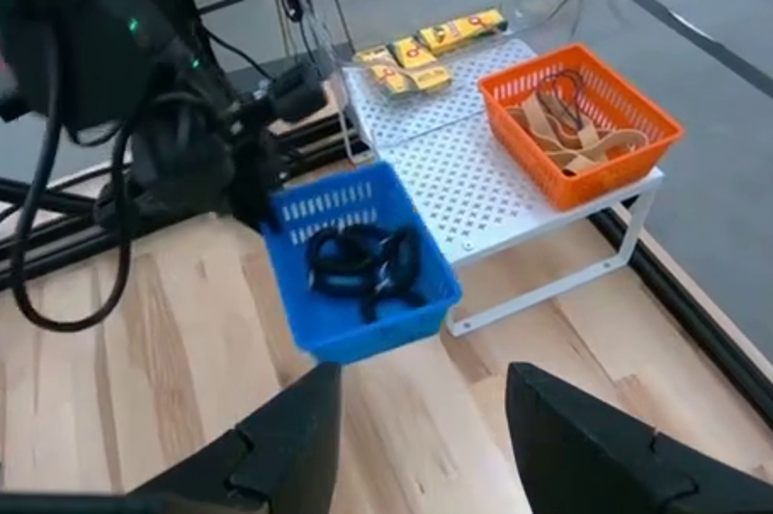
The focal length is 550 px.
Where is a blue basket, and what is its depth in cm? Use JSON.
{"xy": [359, 195], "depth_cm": 46.6}
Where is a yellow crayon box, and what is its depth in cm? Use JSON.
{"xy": [445, 38], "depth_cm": 64.9}
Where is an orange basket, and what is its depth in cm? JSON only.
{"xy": [615, 106], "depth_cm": 50.8}
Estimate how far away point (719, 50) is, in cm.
214.2
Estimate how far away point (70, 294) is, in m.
0.698
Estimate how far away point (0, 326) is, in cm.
68.2
